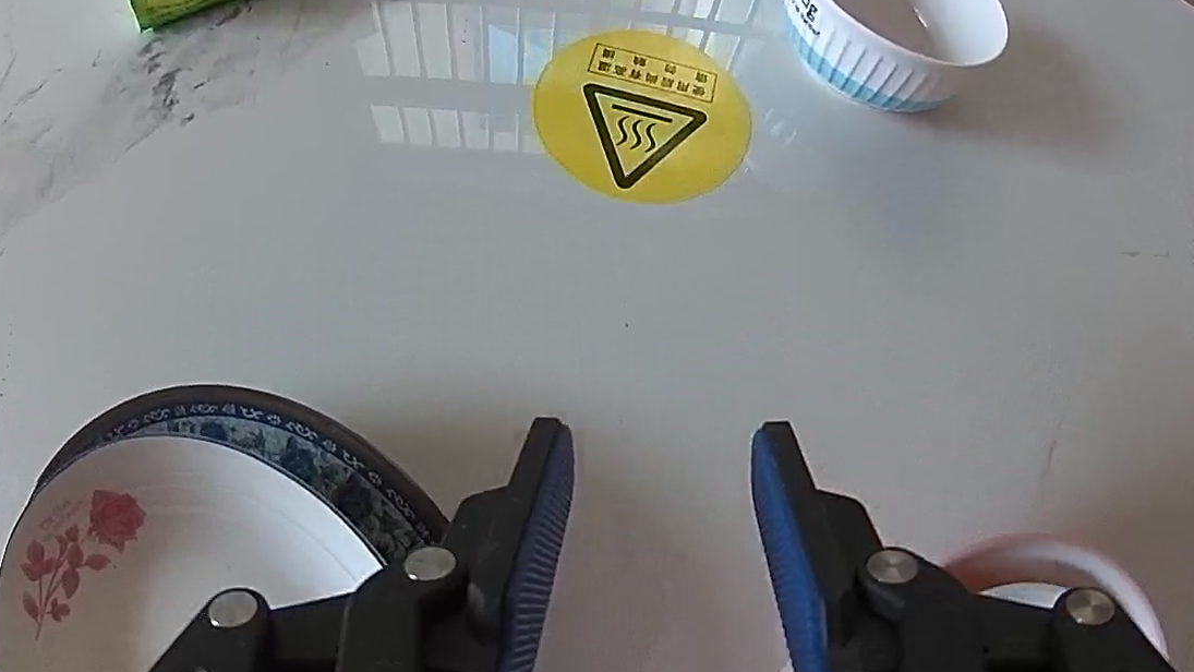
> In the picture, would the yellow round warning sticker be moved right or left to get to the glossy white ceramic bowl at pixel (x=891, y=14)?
right
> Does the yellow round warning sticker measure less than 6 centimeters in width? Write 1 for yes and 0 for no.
0
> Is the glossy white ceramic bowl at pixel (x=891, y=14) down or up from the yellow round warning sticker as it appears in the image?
up
